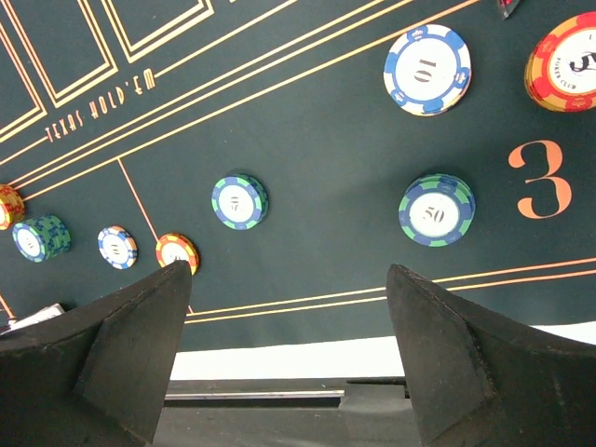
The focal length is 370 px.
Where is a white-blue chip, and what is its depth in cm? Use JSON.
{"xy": [426, 74], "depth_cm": 17.8}
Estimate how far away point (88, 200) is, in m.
0.328
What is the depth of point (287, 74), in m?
0.225
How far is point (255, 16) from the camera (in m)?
0.219
